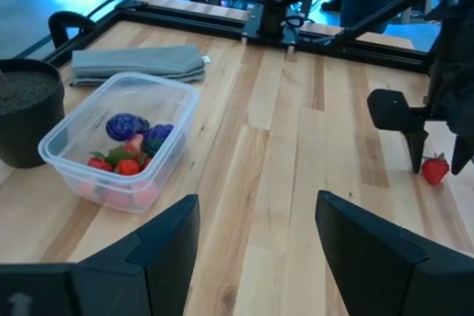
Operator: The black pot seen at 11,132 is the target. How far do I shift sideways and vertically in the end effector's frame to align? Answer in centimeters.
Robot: left by 25.1 centimetres and down by 3.3 centimetres
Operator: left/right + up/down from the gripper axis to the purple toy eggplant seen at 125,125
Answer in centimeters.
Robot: left by 14.4 centimetres and down by 3.9 centimetres
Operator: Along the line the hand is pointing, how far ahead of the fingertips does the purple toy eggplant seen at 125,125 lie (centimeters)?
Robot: 27.2 centimetres
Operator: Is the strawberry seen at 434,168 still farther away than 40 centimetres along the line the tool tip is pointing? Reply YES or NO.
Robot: NO
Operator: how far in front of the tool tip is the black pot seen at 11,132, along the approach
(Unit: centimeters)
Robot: 21.5 centimetres
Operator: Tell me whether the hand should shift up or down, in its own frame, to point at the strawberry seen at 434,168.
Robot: down
